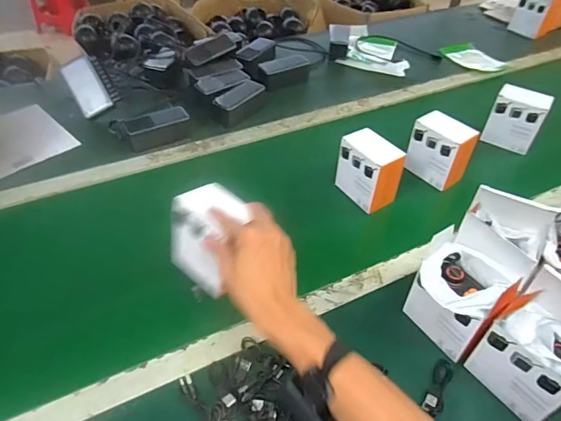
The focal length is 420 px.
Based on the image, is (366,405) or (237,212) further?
(237,212)

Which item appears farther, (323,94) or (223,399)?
(323,94)

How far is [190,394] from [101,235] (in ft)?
1.568

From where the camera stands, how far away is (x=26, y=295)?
873 mm

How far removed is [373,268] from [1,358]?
76.9cm

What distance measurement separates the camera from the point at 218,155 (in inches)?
34.07

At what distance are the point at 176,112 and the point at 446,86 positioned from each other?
699 mm

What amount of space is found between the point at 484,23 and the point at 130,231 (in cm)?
131.0

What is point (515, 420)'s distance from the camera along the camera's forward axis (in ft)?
1.646

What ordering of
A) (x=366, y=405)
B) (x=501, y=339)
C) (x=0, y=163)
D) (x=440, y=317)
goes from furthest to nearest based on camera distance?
(x=0, y=163) → (x=440, y=317) → (x=501, y=339) → (x=366, y=405)

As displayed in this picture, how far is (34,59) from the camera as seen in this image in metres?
1.833

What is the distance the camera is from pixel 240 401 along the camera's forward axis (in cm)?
49.5

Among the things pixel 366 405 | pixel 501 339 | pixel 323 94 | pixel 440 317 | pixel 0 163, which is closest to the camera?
pixel 366 405

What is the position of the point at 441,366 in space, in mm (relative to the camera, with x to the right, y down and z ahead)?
(209, 202, 544)

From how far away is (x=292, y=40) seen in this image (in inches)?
49.73

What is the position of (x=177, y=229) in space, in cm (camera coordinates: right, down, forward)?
(-13.7, 2.6, 55.7)

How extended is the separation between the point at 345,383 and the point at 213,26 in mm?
1860

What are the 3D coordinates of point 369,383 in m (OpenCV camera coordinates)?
(0.081, 0.158, 0.382)

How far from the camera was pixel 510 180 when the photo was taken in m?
0.909

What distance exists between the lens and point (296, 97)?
3.525 feet

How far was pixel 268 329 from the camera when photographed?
43.3 centimetres

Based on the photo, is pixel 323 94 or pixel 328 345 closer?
pixel 328 345

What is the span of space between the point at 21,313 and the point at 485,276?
87.8 centimetres
